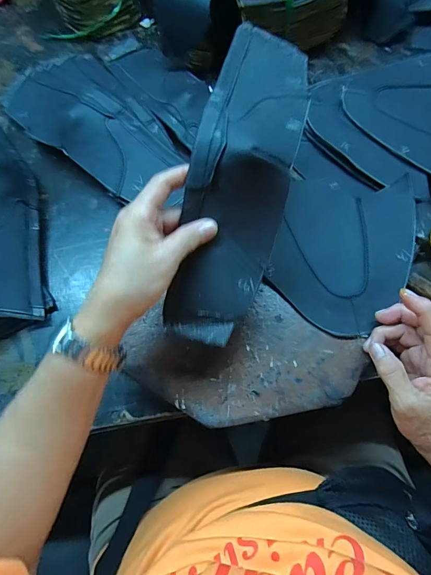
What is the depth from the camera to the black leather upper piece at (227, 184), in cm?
31.8
